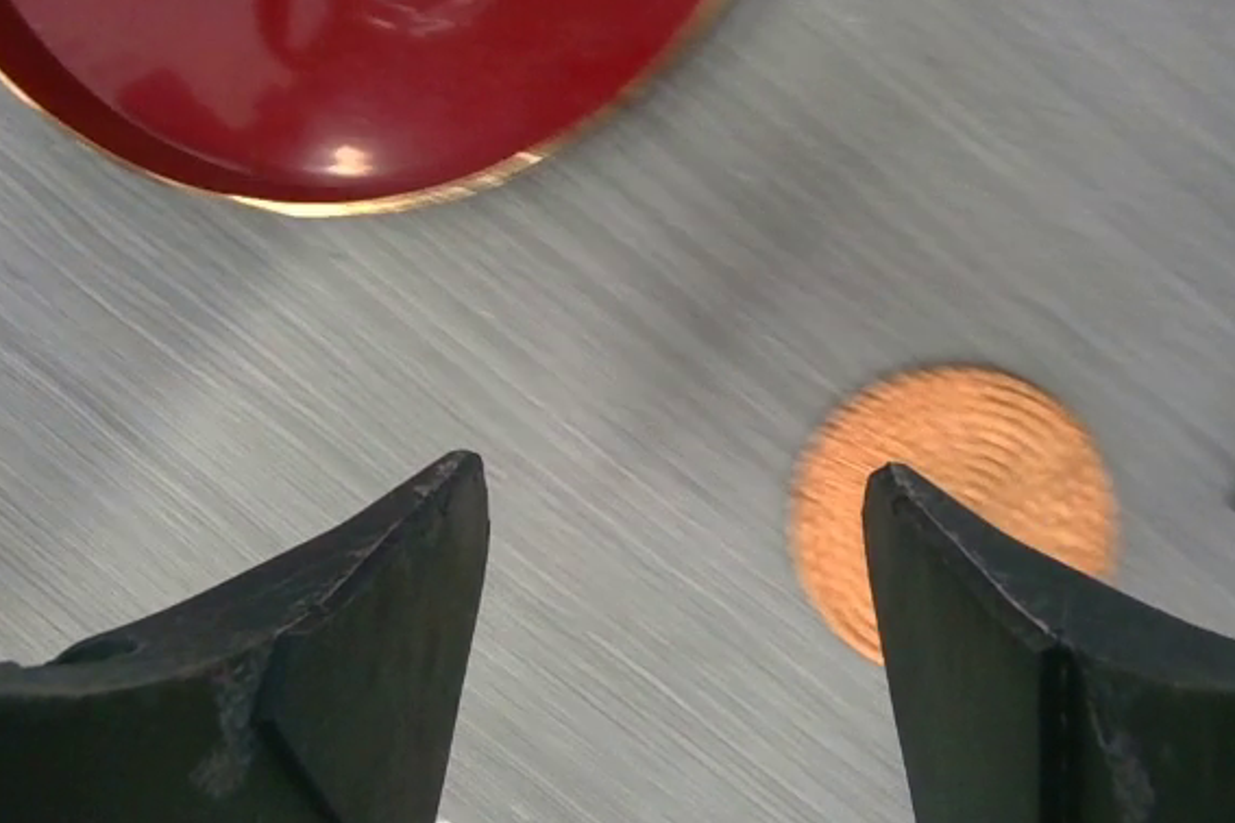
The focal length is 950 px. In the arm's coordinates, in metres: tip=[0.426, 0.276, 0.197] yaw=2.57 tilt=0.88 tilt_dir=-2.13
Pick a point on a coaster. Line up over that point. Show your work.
Coaster: pixel (963, 423)
Where the gripper would land: (686, 419)
Gap right in the image ≈ 0.092 m
Gap up in the image ≈ -0.001 m
Image right, in the arm's axes = (cos(yaw), sin(yaw)) = (cos(2.57), sin(2.57)) = (-0.841, 0.541)
Image up, in the arm's axes = (-sin(yaw), cos(yaw)) = (-0.541, -0.841)
Move = gap right × image right + gap up × image up = 0.092 × (-0.841, 0.541) + (-0.001) × (-0.541, -0.841) = (-0.077, 0.051) m
Target = tip + move = (0.426, 0.276) + (-0.077, 0.051) = (0.349, 0.327) m
Distance to move = √((-0.077)² + 0.051²) = 0.092 m
Lined up before moving (within 0.02 m)? 0.092 ≥ 0.02, so no
